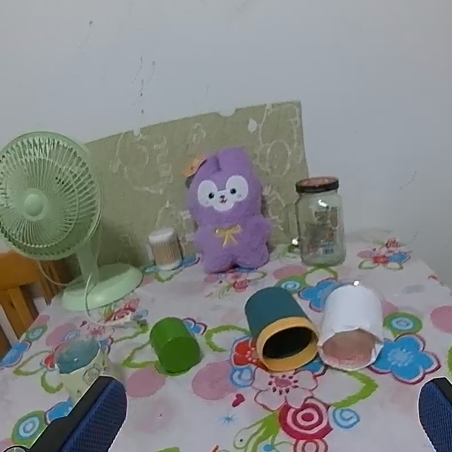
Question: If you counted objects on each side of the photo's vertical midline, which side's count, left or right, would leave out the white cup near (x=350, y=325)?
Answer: Left.

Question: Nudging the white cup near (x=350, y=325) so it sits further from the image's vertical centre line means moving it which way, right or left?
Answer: Right.

